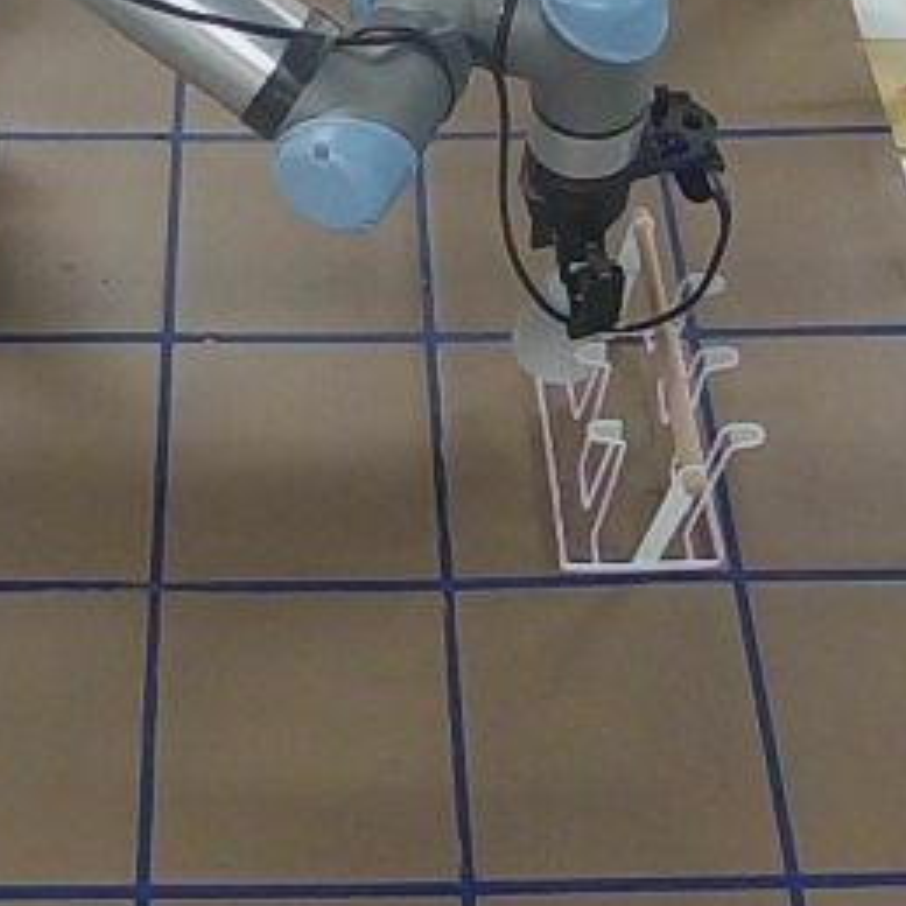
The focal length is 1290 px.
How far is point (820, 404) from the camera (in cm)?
114.1
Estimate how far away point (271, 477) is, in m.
1.112
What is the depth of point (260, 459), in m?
1.118
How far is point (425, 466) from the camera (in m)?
1.113
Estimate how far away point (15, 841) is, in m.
0.962
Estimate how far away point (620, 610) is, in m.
1.048
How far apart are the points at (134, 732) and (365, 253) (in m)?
0.496
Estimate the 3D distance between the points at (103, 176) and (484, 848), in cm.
71.5
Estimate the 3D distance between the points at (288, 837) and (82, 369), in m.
0.448
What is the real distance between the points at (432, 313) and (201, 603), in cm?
34.6
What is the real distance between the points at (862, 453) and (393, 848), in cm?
53.0
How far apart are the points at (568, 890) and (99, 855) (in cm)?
34.5
